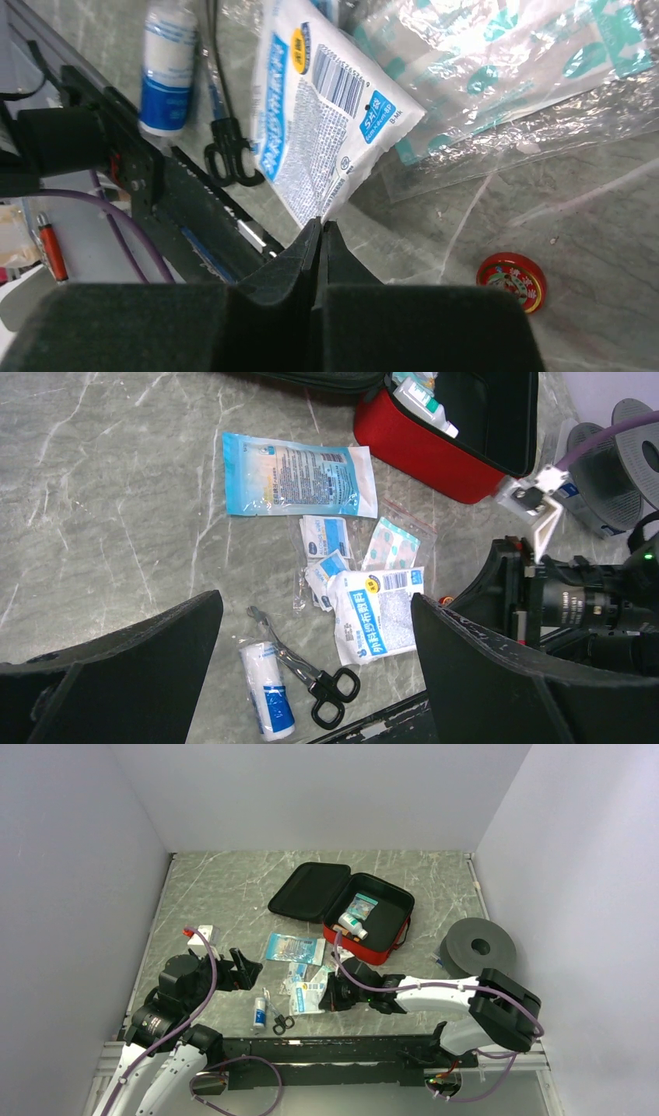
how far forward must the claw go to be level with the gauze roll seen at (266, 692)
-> 12 millimeters.
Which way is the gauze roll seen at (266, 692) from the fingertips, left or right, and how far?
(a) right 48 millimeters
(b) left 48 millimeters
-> (b)
